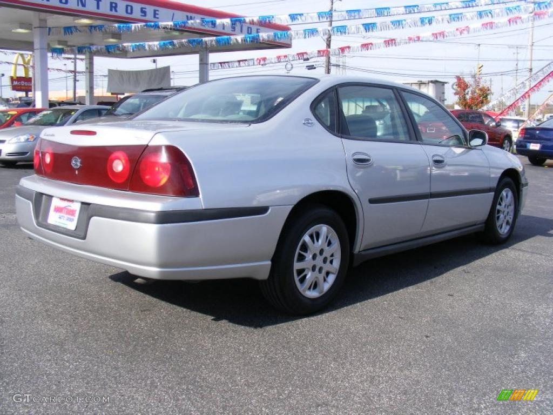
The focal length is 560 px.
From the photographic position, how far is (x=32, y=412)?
7.67 feet

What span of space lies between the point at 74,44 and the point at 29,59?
29.5 metres

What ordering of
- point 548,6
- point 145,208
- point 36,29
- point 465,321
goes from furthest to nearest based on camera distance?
point 36,29 → point 548,6 → point 465,321 → point 145,208

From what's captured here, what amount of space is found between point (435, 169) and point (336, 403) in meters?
2.40

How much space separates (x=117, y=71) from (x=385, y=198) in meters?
25.3

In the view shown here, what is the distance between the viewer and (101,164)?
3123mm

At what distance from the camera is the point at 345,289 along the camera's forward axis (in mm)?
4082

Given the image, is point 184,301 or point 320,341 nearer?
point 320,341

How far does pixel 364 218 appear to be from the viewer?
148 inches

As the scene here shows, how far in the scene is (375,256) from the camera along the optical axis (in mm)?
3996

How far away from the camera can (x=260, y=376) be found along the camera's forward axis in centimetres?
271

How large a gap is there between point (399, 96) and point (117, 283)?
8.48 feet

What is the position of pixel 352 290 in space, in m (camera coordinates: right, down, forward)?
(0.56, 0.61, 4.06)

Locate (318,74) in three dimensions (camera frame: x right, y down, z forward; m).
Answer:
(0.31, -0.96, 4.03)

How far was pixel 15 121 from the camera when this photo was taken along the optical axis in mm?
13102

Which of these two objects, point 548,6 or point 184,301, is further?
point 548,6

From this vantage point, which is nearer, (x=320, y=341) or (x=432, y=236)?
(x=320, y=341)

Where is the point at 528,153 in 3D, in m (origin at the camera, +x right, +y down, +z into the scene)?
(6.52, -1.40, 14.42)

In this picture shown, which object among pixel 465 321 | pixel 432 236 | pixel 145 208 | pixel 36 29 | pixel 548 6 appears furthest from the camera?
pixel 36 29

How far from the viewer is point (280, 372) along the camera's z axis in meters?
2.76

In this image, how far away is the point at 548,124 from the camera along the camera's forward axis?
1457cm

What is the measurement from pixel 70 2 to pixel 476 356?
54.6 feet

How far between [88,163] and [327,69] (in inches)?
1071
